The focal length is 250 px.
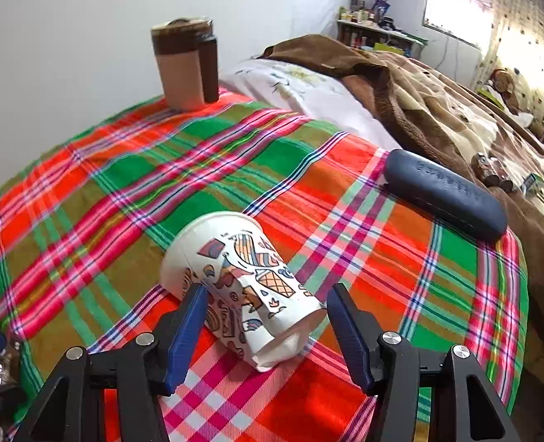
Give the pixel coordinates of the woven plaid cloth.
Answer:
(115,184)

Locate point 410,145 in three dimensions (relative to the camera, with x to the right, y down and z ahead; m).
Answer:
(0.253, -0.138, 0.398)

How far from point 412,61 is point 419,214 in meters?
1.54

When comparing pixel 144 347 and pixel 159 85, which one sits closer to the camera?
pixel 144 347

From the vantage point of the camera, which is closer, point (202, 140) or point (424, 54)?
point (202, 140)

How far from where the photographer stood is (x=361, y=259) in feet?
0.54

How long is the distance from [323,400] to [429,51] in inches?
104.49

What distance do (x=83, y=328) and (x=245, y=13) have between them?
61.49 inches

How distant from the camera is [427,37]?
5.016ft

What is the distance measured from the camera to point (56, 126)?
2.345ft

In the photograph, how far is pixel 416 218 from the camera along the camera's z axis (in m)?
0.20

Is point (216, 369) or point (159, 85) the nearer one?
point (216, 369)

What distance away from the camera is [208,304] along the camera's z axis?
0.11m

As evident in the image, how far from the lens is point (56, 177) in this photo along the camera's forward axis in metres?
0.21

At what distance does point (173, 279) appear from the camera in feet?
0.41

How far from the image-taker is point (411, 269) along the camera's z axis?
6.30 inches

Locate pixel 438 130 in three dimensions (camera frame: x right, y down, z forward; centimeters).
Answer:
(38.1, -20.8, 46.3)

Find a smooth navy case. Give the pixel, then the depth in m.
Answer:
(444, 194), 0.192 m

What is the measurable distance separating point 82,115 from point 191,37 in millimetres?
932
